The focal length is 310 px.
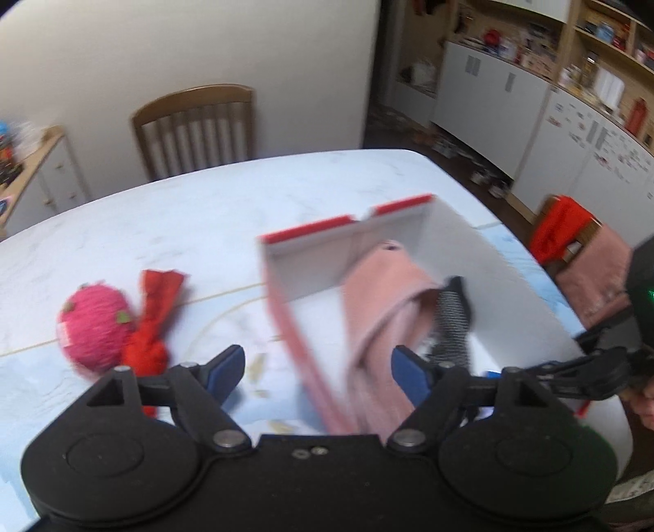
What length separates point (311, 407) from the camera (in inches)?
10.18

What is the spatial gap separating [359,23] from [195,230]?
1.051m

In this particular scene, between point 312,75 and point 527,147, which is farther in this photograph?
point 527,147

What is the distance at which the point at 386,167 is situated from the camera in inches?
21.25

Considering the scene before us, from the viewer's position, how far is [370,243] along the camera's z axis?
31.8cm

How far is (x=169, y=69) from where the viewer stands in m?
0.743

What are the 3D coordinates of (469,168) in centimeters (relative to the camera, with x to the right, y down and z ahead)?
(110.2, -81.6, 199.9)

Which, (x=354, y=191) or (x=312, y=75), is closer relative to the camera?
(x=354, y=191)

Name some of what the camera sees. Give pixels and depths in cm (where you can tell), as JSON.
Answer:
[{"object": "knotted red cloth", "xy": [153, 323], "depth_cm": 26.2}, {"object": "cardboard box", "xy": [286, 311]}, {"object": "black dotted glove", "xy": [452, 323], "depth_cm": 25.1}, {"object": "table", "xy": [204, 212], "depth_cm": 42.6}]

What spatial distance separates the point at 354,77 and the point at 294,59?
271 millimetres

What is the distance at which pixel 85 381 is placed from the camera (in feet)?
0.791

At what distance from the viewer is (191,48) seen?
0.721 meters

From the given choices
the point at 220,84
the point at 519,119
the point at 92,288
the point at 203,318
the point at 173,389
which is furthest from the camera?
the point at 519,119

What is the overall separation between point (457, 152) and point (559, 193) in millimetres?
944

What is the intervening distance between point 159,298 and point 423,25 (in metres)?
2.957

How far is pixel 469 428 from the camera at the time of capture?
5.8 cm

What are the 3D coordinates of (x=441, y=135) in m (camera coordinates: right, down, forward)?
(0.984, -1.177, 2.205)

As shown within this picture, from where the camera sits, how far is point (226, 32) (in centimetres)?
72.5
